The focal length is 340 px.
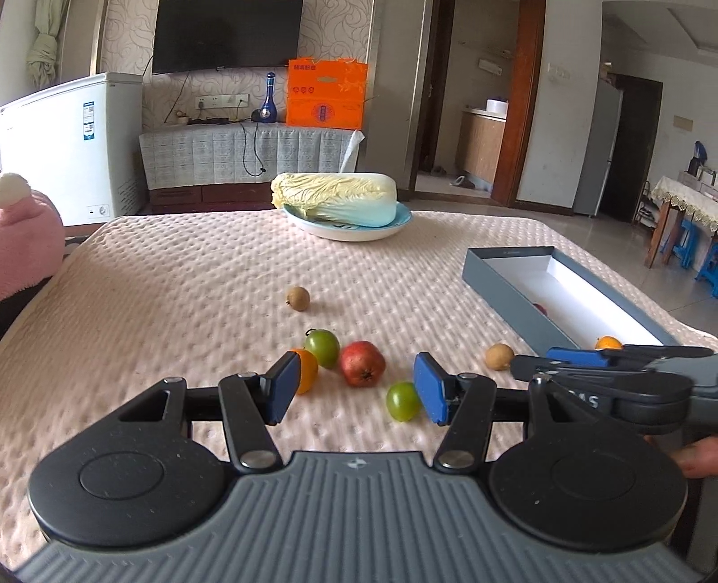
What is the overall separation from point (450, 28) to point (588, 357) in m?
3.834

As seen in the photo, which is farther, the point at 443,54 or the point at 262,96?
the point at 443,54

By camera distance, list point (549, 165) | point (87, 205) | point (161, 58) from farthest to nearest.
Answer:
1. point (549, 165)
2. point (161, 58)
3. point (87, 205)

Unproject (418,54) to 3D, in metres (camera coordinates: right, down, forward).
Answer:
(0.406, -1.520, 1.839)

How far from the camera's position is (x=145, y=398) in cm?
7.7

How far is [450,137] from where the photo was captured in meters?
3.419

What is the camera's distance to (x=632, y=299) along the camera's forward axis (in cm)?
42.0

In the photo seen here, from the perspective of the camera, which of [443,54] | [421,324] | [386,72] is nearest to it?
[421,324]

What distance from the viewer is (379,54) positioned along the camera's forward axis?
1802 millimetres

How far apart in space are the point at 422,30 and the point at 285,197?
2.059 metres

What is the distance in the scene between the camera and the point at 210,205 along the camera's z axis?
5.561 feet

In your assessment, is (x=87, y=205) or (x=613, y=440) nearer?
(x=613, y=440)

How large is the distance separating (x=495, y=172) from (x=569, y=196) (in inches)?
31.55

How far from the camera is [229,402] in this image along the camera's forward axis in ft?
0.269

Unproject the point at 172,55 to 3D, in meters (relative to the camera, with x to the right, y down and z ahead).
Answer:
(-1.120, -1.369, 1.454)

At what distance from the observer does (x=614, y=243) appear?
7.816 ft

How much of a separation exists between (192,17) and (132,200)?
1180 millimetres

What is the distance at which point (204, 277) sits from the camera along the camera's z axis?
14.18 inches

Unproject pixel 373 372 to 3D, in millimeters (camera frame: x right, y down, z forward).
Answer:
(12, 67, 240)

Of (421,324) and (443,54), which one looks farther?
(443,54)

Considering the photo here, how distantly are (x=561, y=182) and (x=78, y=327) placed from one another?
3.393 meters

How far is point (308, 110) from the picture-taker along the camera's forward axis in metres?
1.582

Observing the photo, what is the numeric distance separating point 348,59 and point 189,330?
1.651 meters
